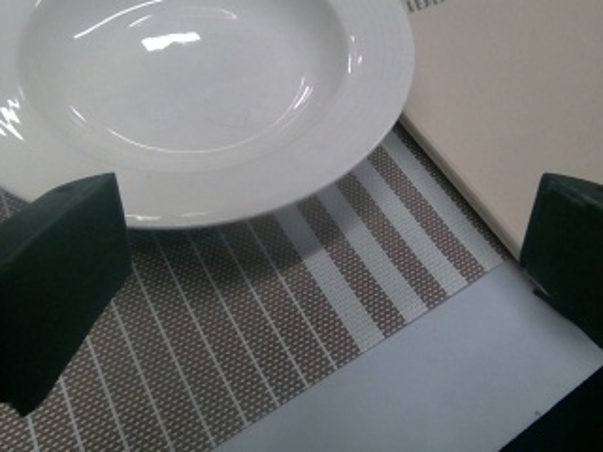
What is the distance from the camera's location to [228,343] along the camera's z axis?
15.5cm

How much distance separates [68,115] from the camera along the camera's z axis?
18.8 cm

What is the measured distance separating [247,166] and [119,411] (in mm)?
99

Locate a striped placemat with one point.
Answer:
[210,311]

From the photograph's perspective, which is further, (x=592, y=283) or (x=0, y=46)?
(x=0, y=46)

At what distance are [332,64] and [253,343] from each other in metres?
0.138

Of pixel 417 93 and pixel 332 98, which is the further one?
pixel 417 93

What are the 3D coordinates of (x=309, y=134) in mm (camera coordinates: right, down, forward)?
(3, -38, 172)

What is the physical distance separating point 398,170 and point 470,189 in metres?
0.034

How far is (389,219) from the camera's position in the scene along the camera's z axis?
0.617 feet

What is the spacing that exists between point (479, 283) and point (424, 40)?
151mm

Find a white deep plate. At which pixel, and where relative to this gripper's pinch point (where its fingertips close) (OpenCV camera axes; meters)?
(172, 93), offset (-0.069, -0.062, 0.097)

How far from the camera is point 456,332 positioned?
0.167 metres

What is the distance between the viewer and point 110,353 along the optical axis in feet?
0.491

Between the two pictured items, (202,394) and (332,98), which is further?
(332,98)

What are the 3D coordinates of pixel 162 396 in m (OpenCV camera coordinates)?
(-0.049, 0.061, 0.144)

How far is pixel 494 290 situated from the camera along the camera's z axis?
177 millimetres

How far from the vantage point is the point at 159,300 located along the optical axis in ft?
0.527

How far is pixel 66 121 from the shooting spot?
0.606ft
